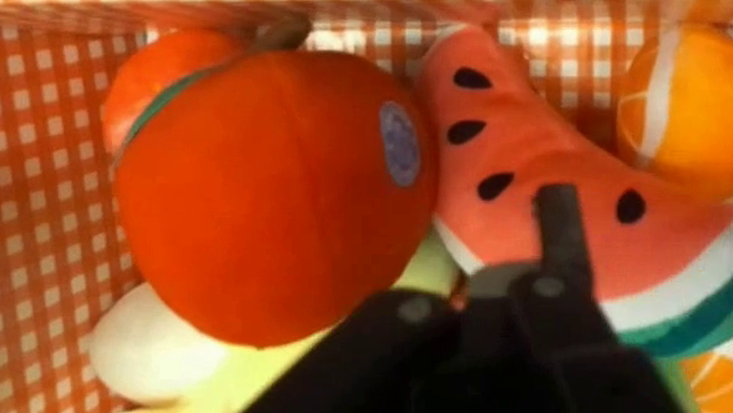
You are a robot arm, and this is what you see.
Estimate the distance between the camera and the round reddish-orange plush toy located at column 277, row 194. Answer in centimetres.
I'd say 21.4 centimeters.
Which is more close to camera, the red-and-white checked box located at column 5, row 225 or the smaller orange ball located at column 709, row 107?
The smaller orange ball.
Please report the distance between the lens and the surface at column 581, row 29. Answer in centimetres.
I'd estimate 29.0 centimeters.
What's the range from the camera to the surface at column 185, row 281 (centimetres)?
The surface at column 185, row 281 sits about 22.5 centimeters away.
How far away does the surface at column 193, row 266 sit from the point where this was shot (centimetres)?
Maybe 22.2 centimeters.
